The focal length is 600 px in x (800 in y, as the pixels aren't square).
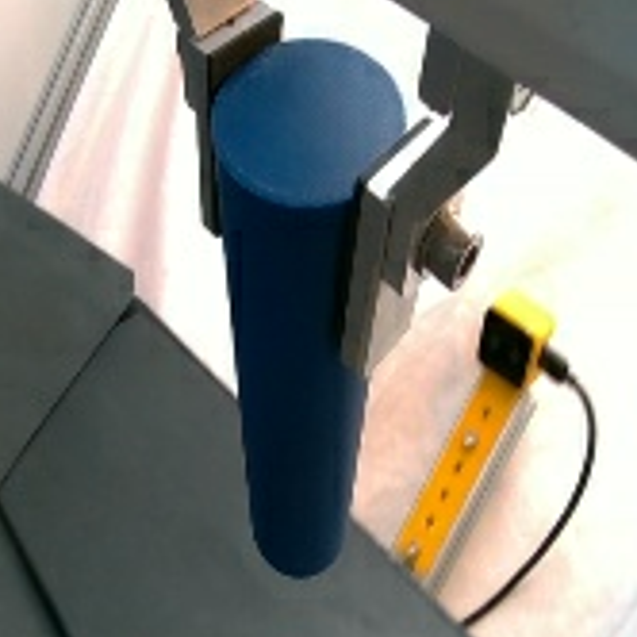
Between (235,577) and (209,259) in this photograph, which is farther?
(209,259)

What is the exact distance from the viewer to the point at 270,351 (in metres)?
0.142

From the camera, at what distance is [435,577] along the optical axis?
0.487 m

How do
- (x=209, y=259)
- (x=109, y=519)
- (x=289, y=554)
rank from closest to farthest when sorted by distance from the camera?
(x=289, y=554) → (x=109, y=519) → (x=209, y=259)

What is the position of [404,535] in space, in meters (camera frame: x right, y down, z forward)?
(0.070, 0.133, 0.489)

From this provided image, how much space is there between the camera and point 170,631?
1.251 ft

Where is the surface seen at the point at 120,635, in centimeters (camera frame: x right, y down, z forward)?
(-13.2, 15.8, 37.8)

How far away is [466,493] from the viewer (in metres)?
0.483

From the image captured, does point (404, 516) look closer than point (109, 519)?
No

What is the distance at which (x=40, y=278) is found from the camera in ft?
1.730

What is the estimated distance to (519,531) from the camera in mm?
497

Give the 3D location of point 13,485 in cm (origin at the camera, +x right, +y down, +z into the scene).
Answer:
(-24.7, 10.1, 45.8)

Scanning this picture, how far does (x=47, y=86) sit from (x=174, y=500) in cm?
69.0

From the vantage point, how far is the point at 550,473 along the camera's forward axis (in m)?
0.500

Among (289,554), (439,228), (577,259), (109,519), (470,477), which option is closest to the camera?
(439,228)

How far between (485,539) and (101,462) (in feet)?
1.062

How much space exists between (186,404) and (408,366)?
202 millimetres

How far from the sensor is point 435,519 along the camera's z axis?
0.485m

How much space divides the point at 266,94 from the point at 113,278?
1.717 feet

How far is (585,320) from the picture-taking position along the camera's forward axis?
508 millimetres

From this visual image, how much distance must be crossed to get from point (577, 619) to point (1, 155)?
907 mm

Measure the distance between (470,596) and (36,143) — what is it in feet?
2.625
